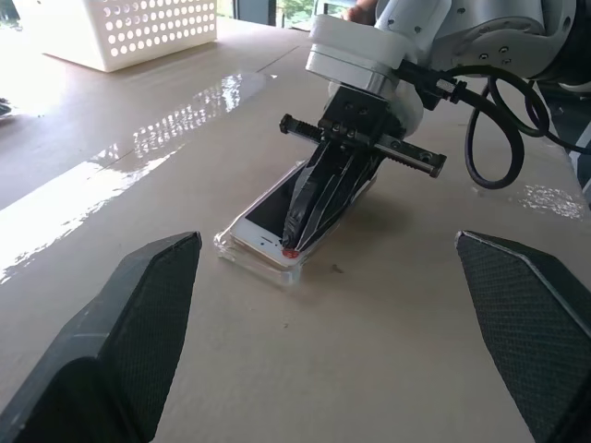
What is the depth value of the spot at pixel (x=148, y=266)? The camera sees the spot at pixel (x=148, y=266) at a depth of 7.4 centimeters.
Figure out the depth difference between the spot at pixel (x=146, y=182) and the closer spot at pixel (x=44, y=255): The spot at pixel (x=146, y=182) sits deeper in the scene than the spot at pixel (x=44, y=255), by 6.4 centimeters.
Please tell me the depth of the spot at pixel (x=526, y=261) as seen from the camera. The camera is separated from the spot at pixel (x=526, y=261) by 7.3 centimeters.
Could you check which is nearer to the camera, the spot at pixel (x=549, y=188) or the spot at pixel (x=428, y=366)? The nearer to the camera, of the spot at pixel (x=549, y=188) and the spot at pixel (x=428, y=366), is the spot at pixel (x=428, y=366).
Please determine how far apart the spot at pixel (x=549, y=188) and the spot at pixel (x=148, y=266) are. The spot at pixel (x=148, y=266) lies at a distance from the spot at pixel (x=549, y=188) of about 34.7 centimeters.
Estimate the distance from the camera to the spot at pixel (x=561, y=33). The spot at pixel (x=561, y=33) appears at a camera distance of 22.6 centimeters.
